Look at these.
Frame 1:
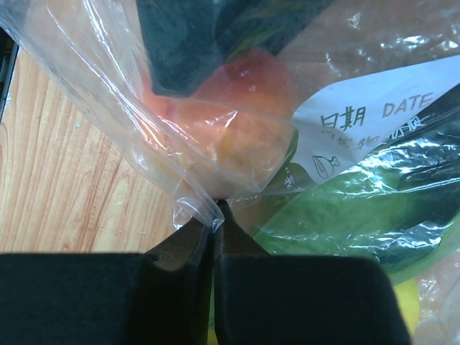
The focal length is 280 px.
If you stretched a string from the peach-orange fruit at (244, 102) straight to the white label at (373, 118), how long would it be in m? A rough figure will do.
distance from the peach-orange fruit at (244, 102) to the white label at (373, 118) is roughly 0.07 meters

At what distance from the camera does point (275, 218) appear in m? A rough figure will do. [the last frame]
In camera coordinates, point (275, 218) has a depth of 0.18 meters.

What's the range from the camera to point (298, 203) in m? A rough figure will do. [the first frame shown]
Seen from the camera, point (298, 203) lies at a depth of 0.18 meters.

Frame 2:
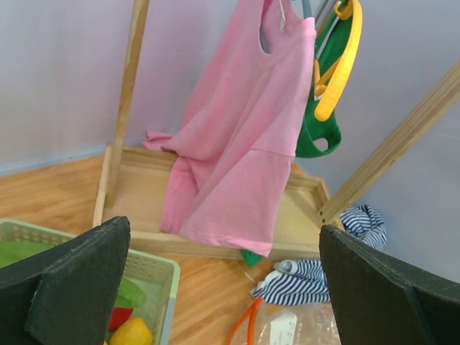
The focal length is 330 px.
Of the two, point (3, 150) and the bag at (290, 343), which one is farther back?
Looking at point (3, 150) and the bag at (290, 343), the one further back is point (3, 150).

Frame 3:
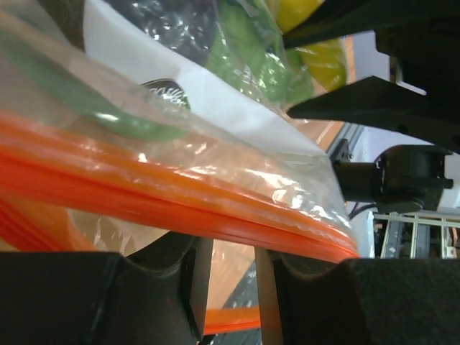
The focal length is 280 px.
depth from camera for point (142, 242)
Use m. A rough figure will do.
In camera coordinates, point (142, 242) has a depth of 0.16 meters.

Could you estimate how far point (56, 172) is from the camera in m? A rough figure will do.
In camera coordinates, point (56, 172) has a depth of 0.06 meters.

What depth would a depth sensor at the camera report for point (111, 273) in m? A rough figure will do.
As far as I can tell, point (111, 273) is 0.04 meters from the camera.

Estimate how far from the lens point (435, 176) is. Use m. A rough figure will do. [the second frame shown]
Point (435, 176) is at a depth of 0.77 meters.

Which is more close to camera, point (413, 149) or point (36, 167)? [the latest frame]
Of point (36, 167) and point (413, 149), the one nearer the lens is point (36, 167).

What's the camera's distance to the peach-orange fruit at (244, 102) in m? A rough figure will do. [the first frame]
The peach-orange fruit at (244, 102) appears at a camera distance of 0.16 meters.

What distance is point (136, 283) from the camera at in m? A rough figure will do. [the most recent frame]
The estimated depth of point (136, 283) from the camera is 0.04 meters.

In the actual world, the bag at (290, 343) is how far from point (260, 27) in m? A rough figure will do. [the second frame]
The straight-line distance between the bag at (290, 343) and point (260, 27) is 0.49 meters.

